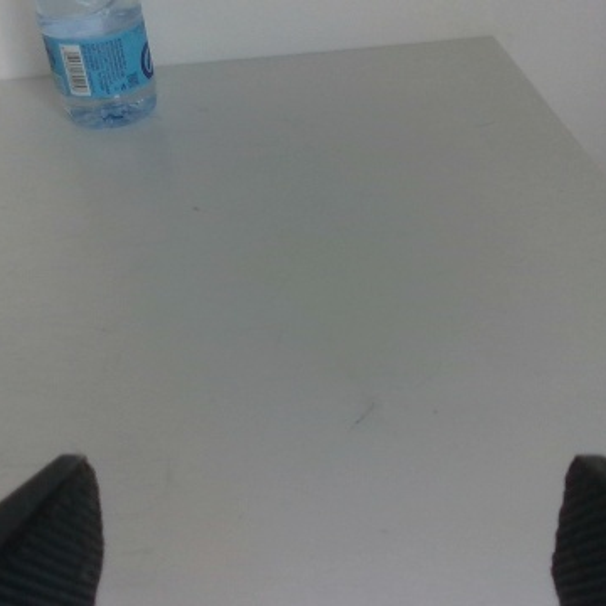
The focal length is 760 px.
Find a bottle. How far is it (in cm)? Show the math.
Location: (91, 27)
Endpoints: (52, 68), (148, 49)
Size in the image = √((148 - 52)² + (68 - 49)²) = 98 px
Real size ≈ 6.3 cm
Depth = focal length · real size / size in the image = 760 · 6.3 / 98 = 48.9 cm
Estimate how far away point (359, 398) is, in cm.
30.5
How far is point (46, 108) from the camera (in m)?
0.55
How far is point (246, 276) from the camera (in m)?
0.38
